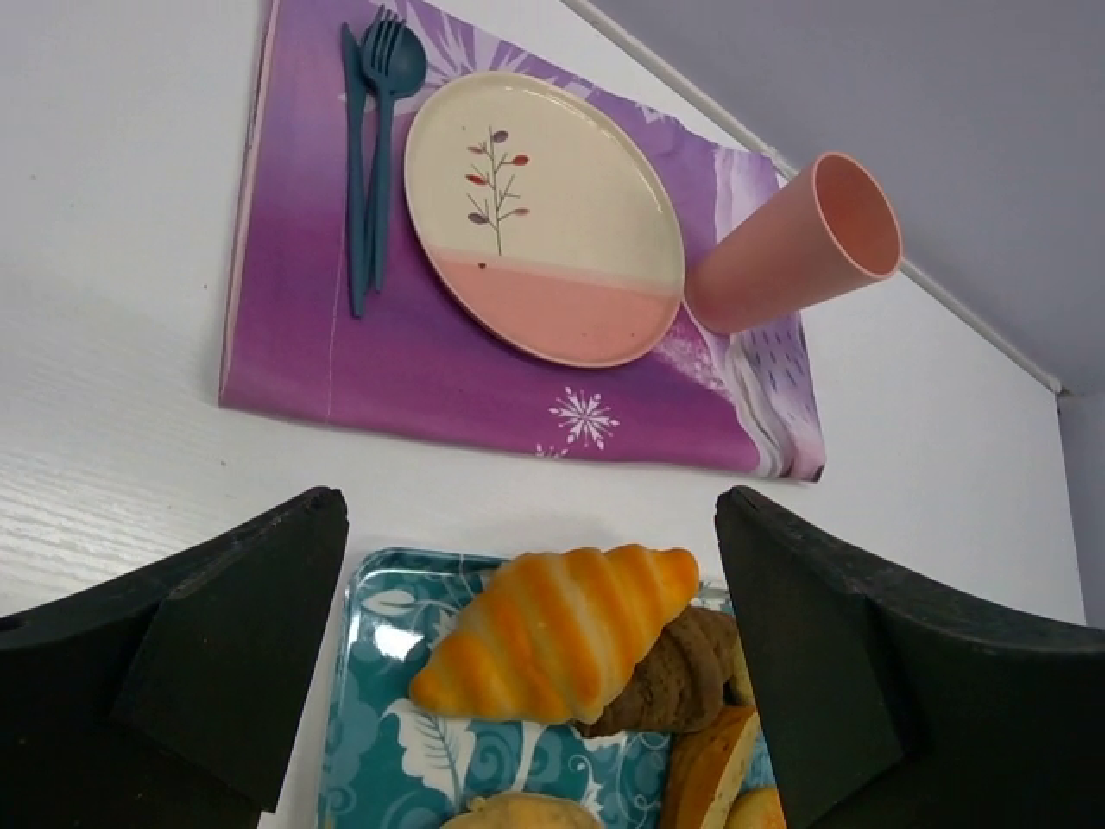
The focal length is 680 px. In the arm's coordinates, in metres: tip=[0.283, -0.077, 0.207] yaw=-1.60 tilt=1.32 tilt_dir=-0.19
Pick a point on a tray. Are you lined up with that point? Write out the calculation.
Tray: at (404, 767)
Where the gripper would land, going straight down: (315, 597)
Error right in the picture: about 0.048 m
Error up in the picture: about -0.072 m
Picture right, in the arm's axes = (cos(yaw), sin(yaw)) = (cos(-1.60), sin(-1.60)) = (-0.029, -1.000)
Picture up, in the arm's axes = (-sin(yaw), cos(yaw)) = (1.000, -0.029)
Move = error right * picture right + error up * picture up = 0.048 * (-0.029, -1.000) + (-0.072) * (1.000, -0.029) = (-0.073, -0.046) m
New position = tip + move = (0.283, -0.077) + (-0.073, -0.046) = (0.210, -0.123) m
Length of the move = sqrt((-0.073)^2 + (-0.046)^2) = 0.086 m
Lined up (within 0.02 m)? 0.086 >= 0.02, so no
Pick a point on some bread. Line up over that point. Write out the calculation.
Bread: at (549, 643)
Where the gripper would land, going straight down: (315, 597)
Error right in the picture: about 0.088 m
Error up in the picture: about -0.020 m
Picture right, in the arm's axes = (cos(yaw), sin(yaw)) = (cos(-1.60), sin(-1.60)) = (-0.029, -1.000)
Picture up, in the arm's axes = (-sin(yaw), cos(yaw)) = (1.000, -0.029)
Move = error right * picture right + error up * picture up = 0.088 * (-0.029, -1.000) + (-0.020) * (1.000, -0.029) = (-0.023, -0.087) m
New position = tip + move = (0.283, -0.077) + (-0.023, -0.087) = (0.260, -0.164) m
Length of the move = sqrt((-0.023)^2 + (-0.087)^2) = 0.090 m
Lined up to begin with (within 0.02 m)? 0.090 >= 0.02, so no
